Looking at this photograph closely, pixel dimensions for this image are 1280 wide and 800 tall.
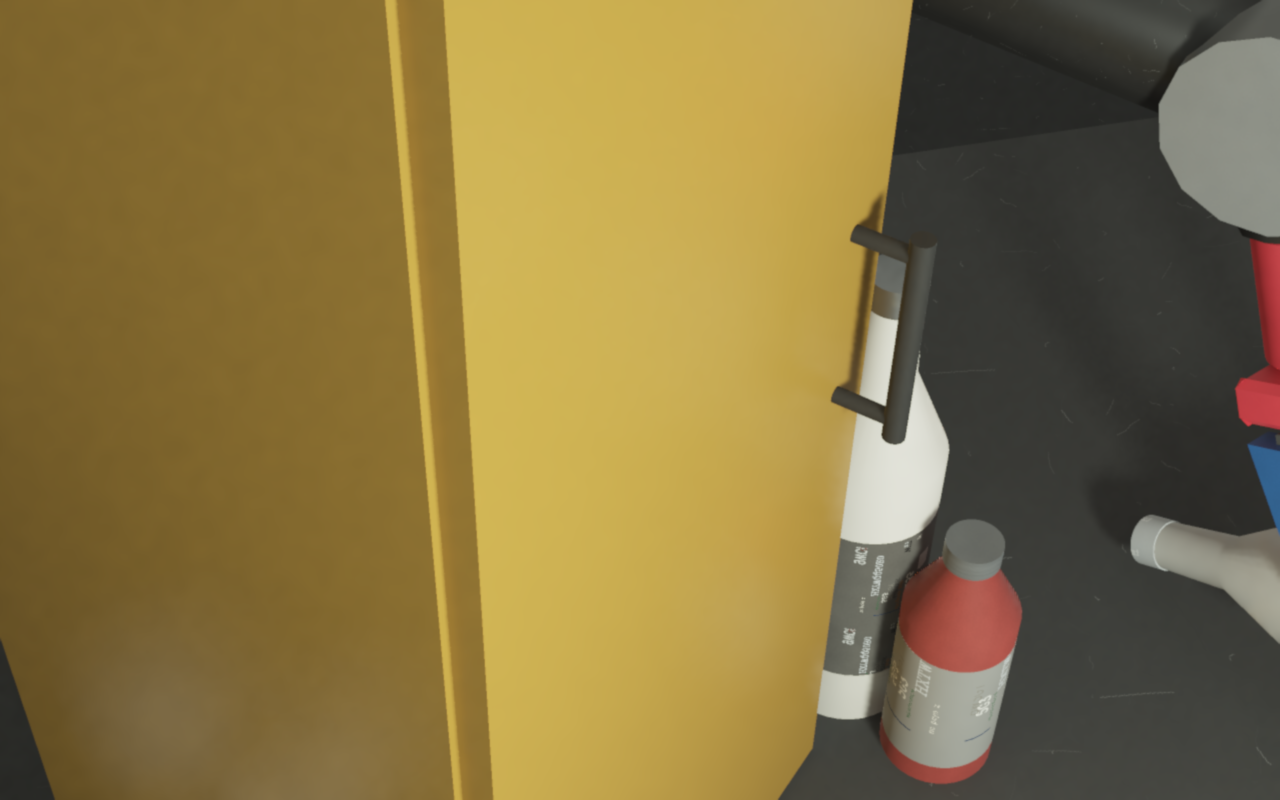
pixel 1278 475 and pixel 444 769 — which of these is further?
pixel 1278 475

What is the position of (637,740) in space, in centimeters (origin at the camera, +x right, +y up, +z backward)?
(-0.1, -14.1, -80.6)

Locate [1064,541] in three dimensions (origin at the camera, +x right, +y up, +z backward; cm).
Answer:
(26.3, -8.8, -120.5)

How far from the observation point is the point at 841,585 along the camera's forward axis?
1.03 meters

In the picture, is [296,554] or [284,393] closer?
[284,393]

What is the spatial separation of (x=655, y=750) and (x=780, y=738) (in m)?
0.20

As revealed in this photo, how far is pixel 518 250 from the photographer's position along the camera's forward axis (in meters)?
0.54

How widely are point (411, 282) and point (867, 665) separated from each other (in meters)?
0.60

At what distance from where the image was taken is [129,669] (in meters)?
0.78

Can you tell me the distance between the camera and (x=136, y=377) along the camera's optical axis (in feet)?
2.09

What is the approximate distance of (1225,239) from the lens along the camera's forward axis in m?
1.42

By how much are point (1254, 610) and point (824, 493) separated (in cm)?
31.0

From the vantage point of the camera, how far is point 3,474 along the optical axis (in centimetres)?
73.6

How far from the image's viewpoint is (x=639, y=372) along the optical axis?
0.65 metres

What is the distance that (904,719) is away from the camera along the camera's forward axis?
3.453 ft

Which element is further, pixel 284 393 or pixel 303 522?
pixel 303 522

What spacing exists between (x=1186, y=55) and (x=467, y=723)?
48.7 centimetres
